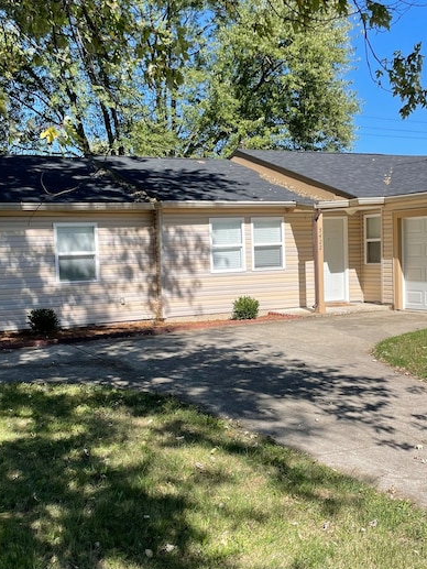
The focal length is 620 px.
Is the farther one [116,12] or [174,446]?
[116,12]

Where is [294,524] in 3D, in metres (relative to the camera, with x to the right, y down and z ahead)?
(0.51, 1.50, 3.81)

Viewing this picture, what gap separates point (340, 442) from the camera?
5.54 metres

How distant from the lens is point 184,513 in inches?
155

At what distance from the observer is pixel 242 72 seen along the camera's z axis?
2858cm

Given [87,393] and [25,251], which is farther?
[25,251]

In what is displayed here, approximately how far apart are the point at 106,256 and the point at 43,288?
159cm

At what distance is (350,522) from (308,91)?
2674 centimetres

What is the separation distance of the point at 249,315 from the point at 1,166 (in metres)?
6.97

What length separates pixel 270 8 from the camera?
24.0 ft

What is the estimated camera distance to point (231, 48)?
27.3 meters

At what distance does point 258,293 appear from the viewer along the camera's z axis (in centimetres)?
1555

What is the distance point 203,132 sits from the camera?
2814cm

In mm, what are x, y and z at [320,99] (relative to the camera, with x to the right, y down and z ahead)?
(4871, -8364, 28370)

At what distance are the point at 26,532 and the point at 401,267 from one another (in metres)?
13.3

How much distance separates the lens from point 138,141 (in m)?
25.2

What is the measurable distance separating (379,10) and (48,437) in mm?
4808

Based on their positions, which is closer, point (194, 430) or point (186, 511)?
point (186, 511)

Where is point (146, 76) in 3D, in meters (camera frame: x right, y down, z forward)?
(-0.63, -1.96, 5.93)

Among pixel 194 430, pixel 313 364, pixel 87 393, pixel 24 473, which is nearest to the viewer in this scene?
pixel 24 473

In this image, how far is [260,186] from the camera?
55.2ft

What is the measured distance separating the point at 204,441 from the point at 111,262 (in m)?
9.24

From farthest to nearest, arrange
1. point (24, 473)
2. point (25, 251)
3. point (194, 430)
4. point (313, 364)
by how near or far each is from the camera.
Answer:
point (25, 251) > point (313, 364) > point (194, 430) > point (24, 473)
